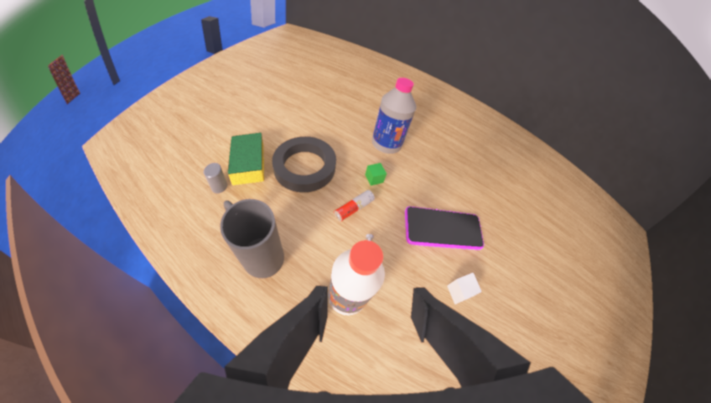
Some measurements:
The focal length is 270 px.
According to the wrist camera, the battery sits relative to the claw's center line at 4 centimetres up.
For the fingers to line up with the mug, the hand should shift 16 centimetres to the left.
The arm's lateral step to align the jaws with the block at column 464, row 288 is 15 centimetres to the right.
Aiming the end effector at the surface at column 431, row 357 requires, in the camera image, a move down.
Along the tool axis, the block at column 464, row 288 sits beyond the tool tip by 20 centimetres.
To line the gripper up with the block at column 376, row 174, it should move 3 centimetres to the right and 10 centimetres up.
Taken left-right from the claw, the phone is located 14 centimetres to the right.
